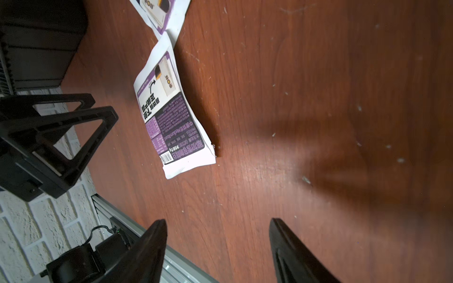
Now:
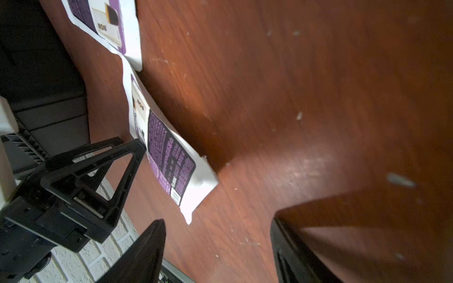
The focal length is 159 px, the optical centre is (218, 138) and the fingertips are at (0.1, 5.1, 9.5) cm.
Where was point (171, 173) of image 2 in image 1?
[176, 142]
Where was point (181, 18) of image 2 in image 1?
[222, 41]
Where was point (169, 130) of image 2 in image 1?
[192, 115]
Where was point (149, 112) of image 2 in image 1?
[177, 93]
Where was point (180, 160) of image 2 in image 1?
[192, 139]
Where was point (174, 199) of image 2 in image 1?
[163, 159]
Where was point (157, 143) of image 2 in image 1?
[173, 117]
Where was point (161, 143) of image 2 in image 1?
[178, 119]
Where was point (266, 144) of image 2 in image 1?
[250, 143]
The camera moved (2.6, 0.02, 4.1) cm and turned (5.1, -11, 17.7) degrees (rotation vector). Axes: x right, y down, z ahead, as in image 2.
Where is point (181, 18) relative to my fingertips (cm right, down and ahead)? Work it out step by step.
In image 1: (222, 41)
Lens distortion: small
With the camera's turn undone = (222, 41) rotated by (-5.1, 11, -17.7) degrees = (225, 57)
Disparity in x = 225 - 181 = 44 px
Pixels from centre = 225 - 218 = 7 px
Depth = (focal length * move right - pixels from centre * move ahead) / disparity = (159 * 2.6 - 7 * 4.1) / 44 = (413.4 - 28.7) / 44 = 384.7 / 44 = 8.7 cm
Right of the camera ~ -2.1 cm
Down from the camera ~ -6.2 cm
From the fingertips = (right, down, depth) - fingertips = (-2.1, -6.2, 8.7) - (0.1, 5.1, 9.5) = (-2.2, -11.3, -0.8) cm
Between the fingers? no
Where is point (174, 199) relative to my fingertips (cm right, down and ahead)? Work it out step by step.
In image 1: (163, 159)
Lens distortion: small
With the camera's turn undone = (163, 159) rotated by (-5.1, 11, -17.7) degrees = (205, 183)
Disparity in x = 205 - 174 = 31 px
Pixels from centre = 205 - 218 = -13 px
Depth = (focal length * move right - pixels from centre * move ahead) / disparity = (159 * 2.6 - (-13) * 4.1) / 31 = (413.4 - (-53.3)) / 31 = 466.7 / 31 = 15.1 cm
Right of the camera ~ -4.2 cm
Down from the camera ~ 5.3 cm
From the fingertips = (right, down, depth) - fingertips = (-4.2, 5.3, 15.1) - (0.1, 5.1, 9.5) = (-4.3, 0.2, 5.6) cm
Between the fingers? no
